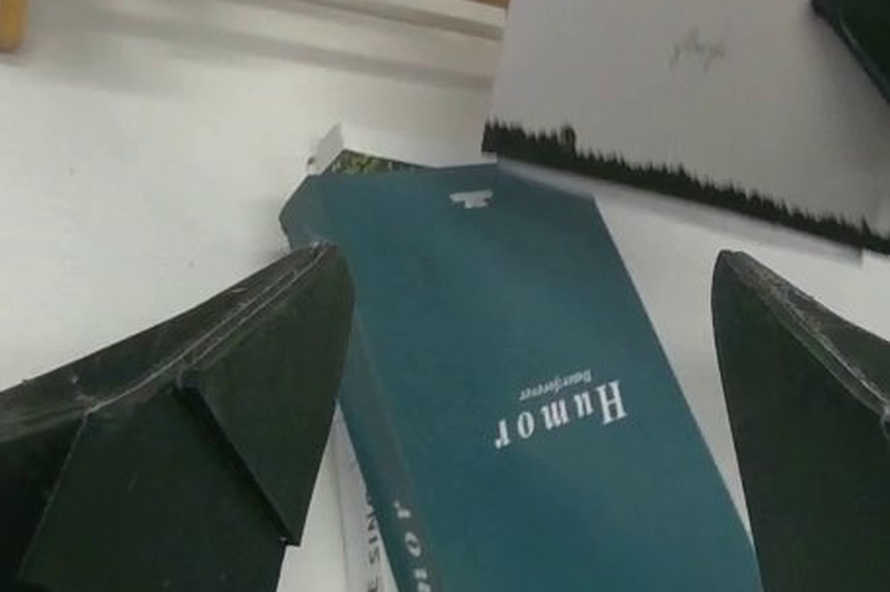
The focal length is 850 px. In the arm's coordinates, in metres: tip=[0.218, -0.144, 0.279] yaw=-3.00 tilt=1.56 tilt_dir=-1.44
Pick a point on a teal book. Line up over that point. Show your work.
Teal book: pixel (557, 517)
Where the gripper would land: (135, 569)
Gap right in the image ≈ 0.151 m
Gap up in the image ≈ 0.029 m
Image right, in the arm's axes = (cos(yaw), sin(yaw)) = (cos(-3.00), sin(-3.00)) = (-0.990, -0.141)
Image up, in the arm's axes = (-sin(yaw), cos(yaw)) = (0.141, -0.990)
Move = gap right × image right + gap up × image up = 0.151 × (-0.990, -0.141) + 0.029 × (0.141, -0.990) = (-0.145, -0.050) m
Goal = tip + move = (0.218, -0.144) + (-0.145, -0.050) = (0.073, -0.194) m
Distance to move = √((-0.145)² + (-0.050)²) = 0.153 m
Lined up before the move (within 0.02 m)? 0.153 ≥ 0.02, so no
